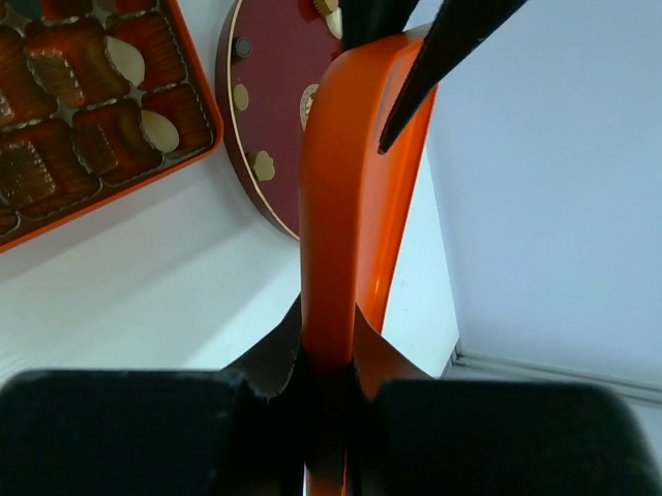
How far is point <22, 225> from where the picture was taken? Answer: 0.192 m from the camera.
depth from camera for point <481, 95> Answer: Approximately 0.646 m.
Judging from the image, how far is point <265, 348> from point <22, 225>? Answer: Just about 0.172 m.
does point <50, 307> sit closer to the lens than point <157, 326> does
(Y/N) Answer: Y
